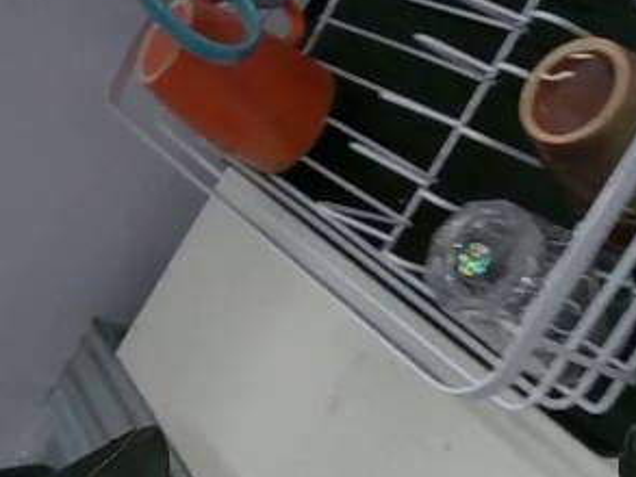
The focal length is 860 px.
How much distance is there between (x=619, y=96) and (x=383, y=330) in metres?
0.269

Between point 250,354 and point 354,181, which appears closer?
point 354,181

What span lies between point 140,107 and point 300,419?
1.016ft

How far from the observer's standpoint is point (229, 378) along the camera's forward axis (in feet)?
2.019

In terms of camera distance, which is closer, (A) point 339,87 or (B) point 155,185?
(A) point 339,87

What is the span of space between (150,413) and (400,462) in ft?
0.881

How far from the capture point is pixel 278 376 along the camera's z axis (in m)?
0.575

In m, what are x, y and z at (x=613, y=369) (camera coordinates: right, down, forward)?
(0.112, 0.050, 0.314)

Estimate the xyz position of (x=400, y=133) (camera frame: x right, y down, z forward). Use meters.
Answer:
(0.049, -0.061, 0.505)

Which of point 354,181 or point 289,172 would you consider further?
point 289,172

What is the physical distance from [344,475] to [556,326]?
0.226 meters

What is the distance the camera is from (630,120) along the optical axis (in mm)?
280

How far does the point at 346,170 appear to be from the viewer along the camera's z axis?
0.530 meters

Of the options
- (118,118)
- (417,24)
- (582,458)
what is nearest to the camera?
(582,458)

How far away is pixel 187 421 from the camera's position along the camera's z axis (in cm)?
63.2

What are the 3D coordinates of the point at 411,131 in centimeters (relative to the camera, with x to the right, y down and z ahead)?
(5.4, -6.1, 49.9)

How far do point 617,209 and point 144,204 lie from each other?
545mm

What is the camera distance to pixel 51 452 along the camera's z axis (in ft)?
2.453

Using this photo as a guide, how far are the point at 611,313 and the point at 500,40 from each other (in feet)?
0.665

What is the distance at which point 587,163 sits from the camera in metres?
0.292

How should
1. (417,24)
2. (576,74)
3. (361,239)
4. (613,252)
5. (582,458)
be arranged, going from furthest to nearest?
(417,24)
(361,239)
(582,458)
(613,252)
(576,74)

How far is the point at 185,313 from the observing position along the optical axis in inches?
27.13

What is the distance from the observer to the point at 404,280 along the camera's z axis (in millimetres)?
460
